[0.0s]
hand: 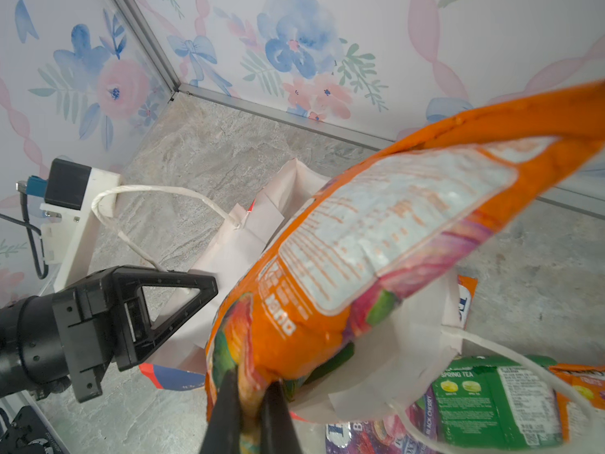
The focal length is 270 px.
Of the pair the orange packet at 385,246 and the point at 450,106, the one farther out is the point at 450,106.
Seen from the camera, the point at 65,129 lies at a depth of 50.7 cm.
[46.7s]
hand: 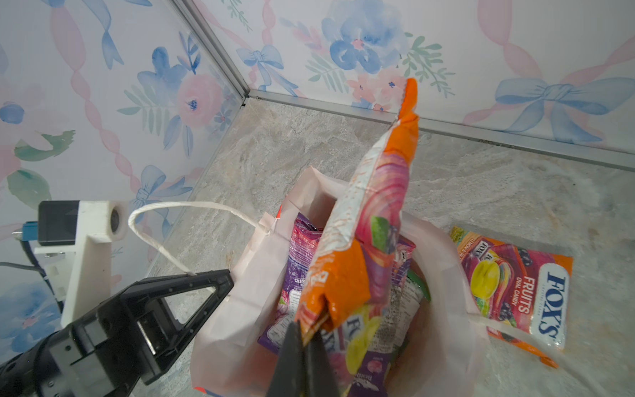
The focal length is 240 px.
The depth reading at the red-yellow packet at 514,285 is 34.4 cm.
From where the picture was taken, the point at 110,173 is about 49.3 cm away.
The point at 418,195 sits 45.5 cm from the camera.
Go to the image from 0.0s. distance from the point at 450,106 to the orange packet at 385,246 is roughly 47.6 cm
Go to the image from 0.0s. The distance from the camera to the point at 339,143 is 56.3 cm.
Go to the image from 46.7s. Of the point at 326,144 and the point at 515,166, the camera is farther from the point at 326,144.
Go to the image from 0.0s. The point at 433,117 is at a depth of 49.5 cm.
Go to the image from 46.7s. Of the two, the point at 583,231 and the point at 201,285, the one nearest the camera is the point at 201,285.
